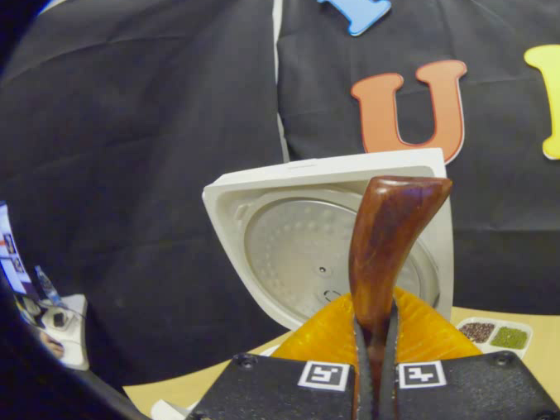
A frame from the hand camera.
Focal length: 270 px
How far off is point (x=169, y=279) from whoever took this picture, in centimeters? Answer in JSON.
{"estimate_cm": 85.7}
Please tell me the depth of point (x=540, y=339) as seen from the camera. (Unit: centimeters) Answer in JSON.
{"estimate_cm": 25.1}
Need depth of point (x=392, y=32) from the camera. (Unit: centimeters) Answer in JSON.
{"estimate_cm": 53.3}
For this photo, is point (x=427, y=67) or point (x=495, y=42) closer to the camera? Answer in JSON.
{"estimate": "point (x=495, y=42)"}
Need the farther of point (x=318, y=341) and point (x=447, y=16) from the camera. Answer in JSON.
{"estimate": "point (x=447, y=16)"}
